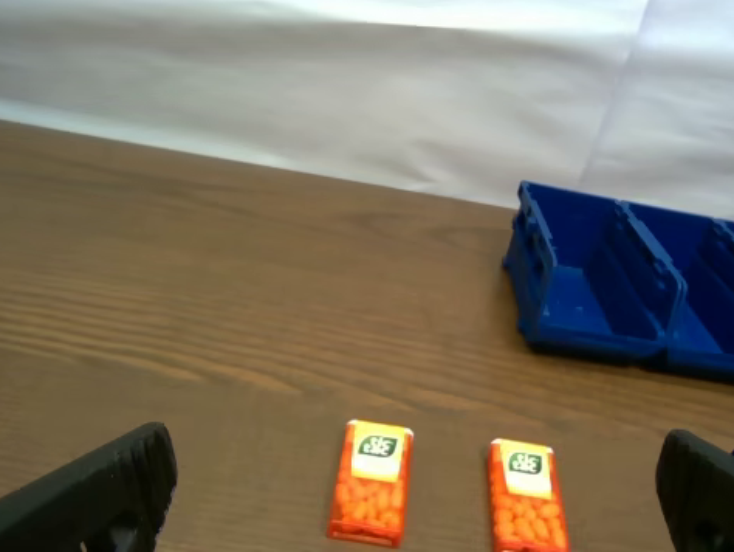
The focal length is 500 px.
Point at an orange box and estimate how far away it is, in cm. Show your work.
Position in the image: (373, 473)
Endpoints: (337, 477), (408, 488)
Apparent size = √((408 − 337)² + (488 − 477)²) = 72 px
Actual size ≈ 3.7 cm
Distance = focal length × actual size / apparent size = 500 × 3.7 / 72 = 25.7 cm
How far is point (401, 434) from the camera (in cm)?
29.0
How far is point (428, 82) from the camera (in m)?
0.547
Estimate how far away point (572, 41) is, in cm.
51.6
